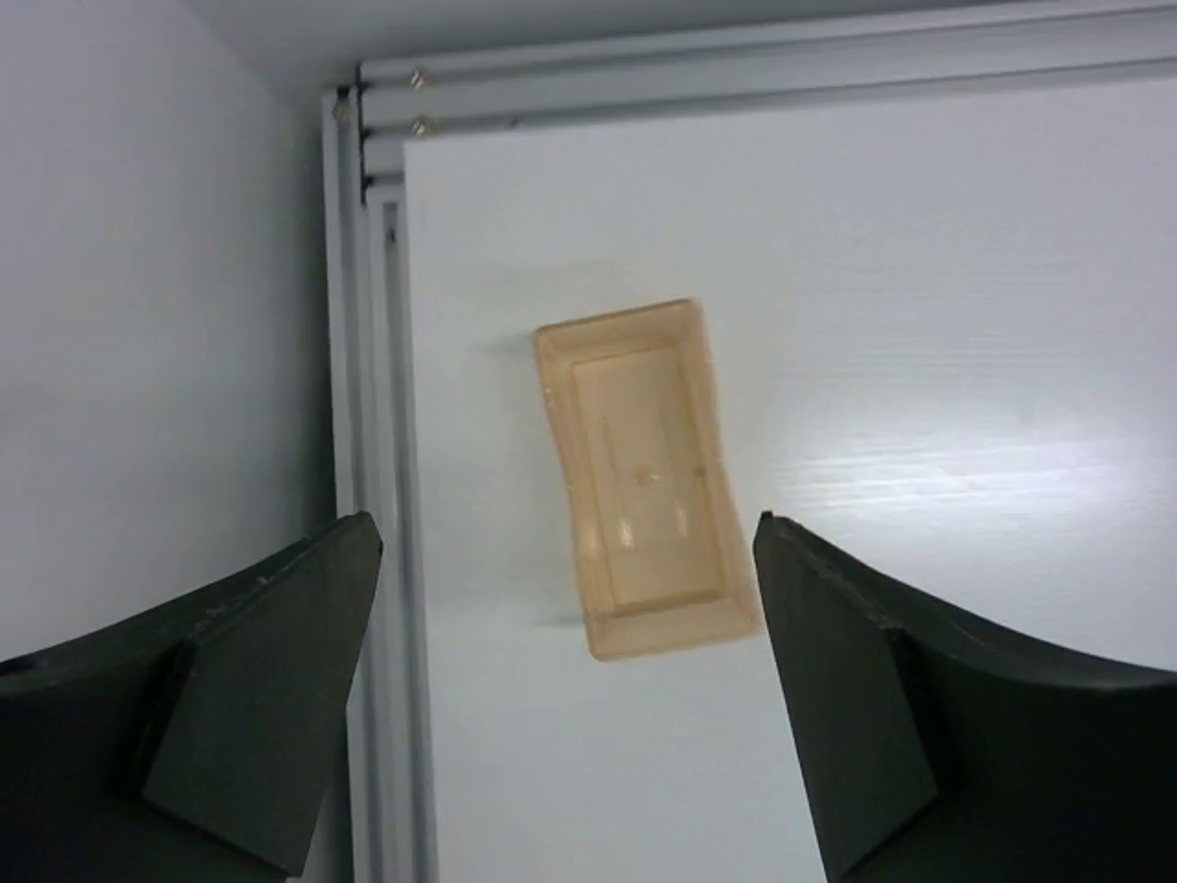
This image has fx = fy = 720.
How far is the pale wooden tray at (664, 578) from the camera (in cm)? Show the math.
Physical span ≈ 18.1 cm
Edges: (613, 313), (677, 649)
Span in the image = √((677 − 613)² + (649 − 313)²) = 342 px
Distance from the camera = focal length × physical span / span in the image = 720 × 18.1 / 342 = 38.1 cm
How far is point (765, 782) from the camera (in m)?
0.400
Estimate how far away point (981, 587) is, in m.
0.396
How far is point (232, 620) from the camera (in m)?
0.092
